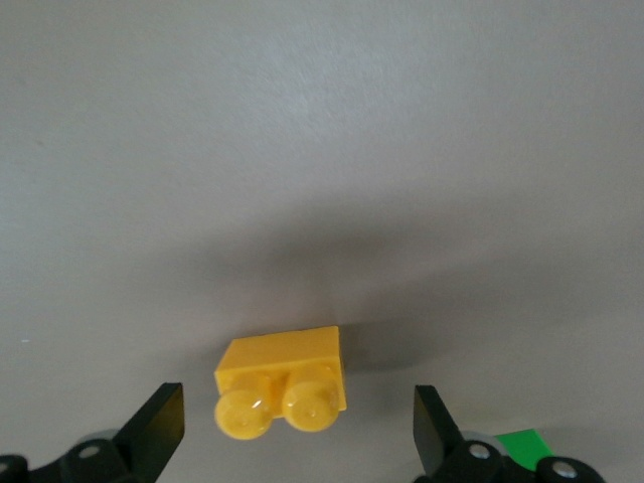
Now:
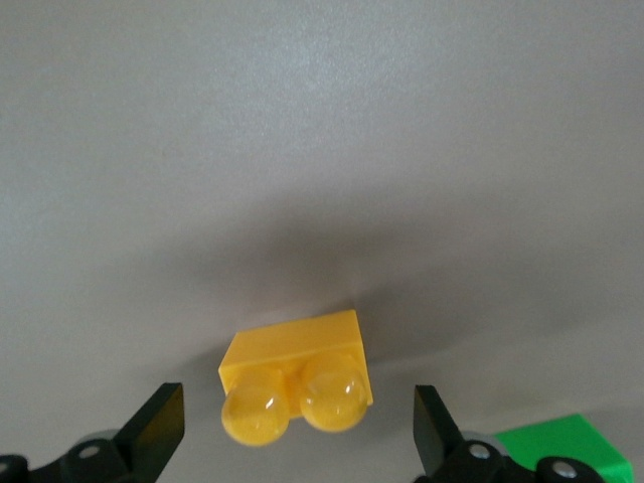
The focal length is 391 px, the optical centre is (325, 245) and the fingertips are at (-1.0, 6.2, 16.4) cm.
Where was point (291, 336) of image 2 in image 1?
[279, 346]
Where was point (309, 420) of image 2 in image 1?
[289, 420]
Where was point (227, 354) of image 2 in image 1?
[223, 360]
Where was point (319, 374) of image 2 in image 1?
[300, 382]
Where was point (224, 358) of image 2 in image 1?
[220, 363]
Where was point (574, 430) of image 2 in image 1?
[533, 442]
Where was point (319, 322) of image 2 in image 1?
[305, 335]
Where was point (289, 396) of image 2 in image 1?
[273, 399]
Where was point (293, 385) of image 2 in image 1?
[277, 389]
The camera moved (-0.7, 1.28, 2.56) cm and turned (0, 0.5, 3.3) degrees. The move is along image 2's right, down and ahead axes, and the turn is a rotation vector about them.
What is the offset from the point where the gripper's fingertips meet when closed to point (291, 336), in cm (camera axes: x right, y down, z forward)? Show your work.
Same point in image 1: (279, 346)
Lens distortion: small
With the camera's turn undone = (279, 346) rotated by (0, -0.5, -3.3) degrees = (281, 349)
Parallax in y = 349 − 336 = 13 px
Pixels from centre = 349 − 245 = 104 px
Depth = (focal length × move down − pixels from centre × move ahead) ÷ parallax = (391 × 1.28 − 104 × 2.56) ÷ 13 = (500.48 − 266.24) ÷ 13 = 234.24 ÷ 13 = 18.0 cm
Right of the camera = (x − centre x) × depth ÷ focal length = (291 − 325) × 18.0 ÷ 391 = -1.6 cm
Down from the camera = (y − centre y) × depth ÷ focal length = (336 − 245) × 18.0 ÷ 391 = 4.2 cm
From the fingertips = (right, down, depth) − fingertips = (-1.6, 4.2, 18.0) − (-1.0, 6.2, 16.4) = (-0.6, -2.0, 1.6) cm
If I closed now, would that point be between the fingertips? no
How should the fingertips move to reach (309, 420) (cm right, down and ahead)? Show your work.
Same point in image 1: (289, 420)
Lens distortion: small
With the camera's turn undone = (289, 420) rotated by (0, -0.5, -3.3) degrees = (296, 422)
Parallax in x = 296 − 309 = -13 px
Pixels from centre = 296 − 325 = -29 px
Depth = (focal length × move right − pixels from centre × move ahead) ÷ parallax = (391 × (-0.7) − (-29) × 2.56) ÷ (-13) = (-273.7 − (-74.24)) ÷ (-13) = -199.46 ÷ (-13) = 15.3 cm
Right of the camera = (x − centre x) × depth ÷ focal length = (309 − 325) × 15.3 ÷ 391 = -0.6 cm
Down from the camera = (y − centre y) × depth ÷ focal length = (420 − 245) × 15.3 ÷ 391 = 6.8 cm
From the fingertips = (right, down, depth) − fingertips = (-0.6, 6.8, 15.3) − (-1.0, 6.2, 16.4) = (0.4, 0.6, -1.1) cm
If I closed now, would that point be between the fingertips? yes
